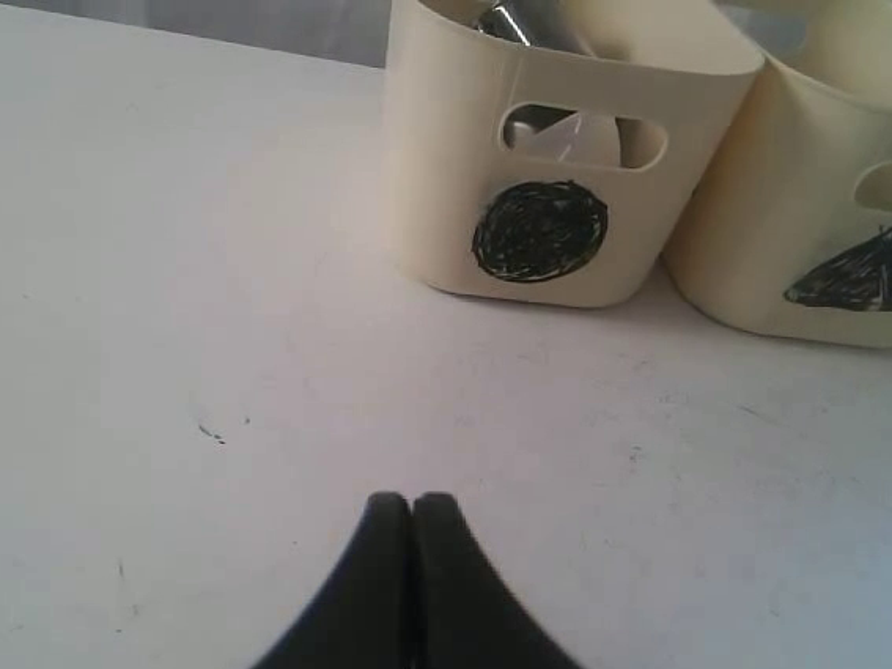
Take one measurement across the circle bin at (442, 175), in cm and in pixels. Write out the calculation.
Real span ≈ 15.5 cm
Edge pixels: (390, 154), (713, 154)
Apparent span = 713 − 390 = 323 px
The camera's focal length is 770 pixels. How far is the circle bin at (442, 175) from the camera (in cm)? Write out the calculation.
Depth = focal length × real span ÷ apparent span = 770 × 15.5 ÷ 323 = 37.0 cm
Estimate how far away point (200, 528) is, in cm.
27.4
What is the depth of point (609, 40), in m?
0.54
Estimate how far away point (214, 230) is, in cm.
43.5
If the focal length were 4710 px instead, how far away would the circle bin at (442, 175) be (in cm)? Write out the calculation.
Depth = focal length × real span ÷ apparent span = 4710 × 15.5 ÷ 323 = 226.0 cm
